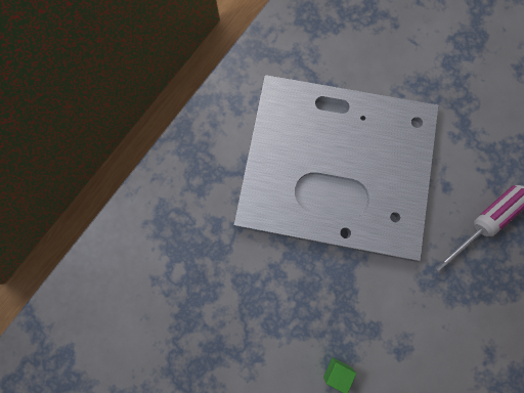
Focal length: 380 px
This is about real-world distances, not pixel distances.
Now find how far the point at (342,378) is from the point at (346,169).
17.9cm.
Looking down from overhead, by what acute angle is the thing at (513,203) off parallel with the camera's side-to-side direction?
39 deg.
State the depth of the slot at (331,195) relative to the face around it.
0.7cm.
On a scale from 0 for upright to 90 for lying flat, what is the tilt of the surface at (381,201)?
90 deg.
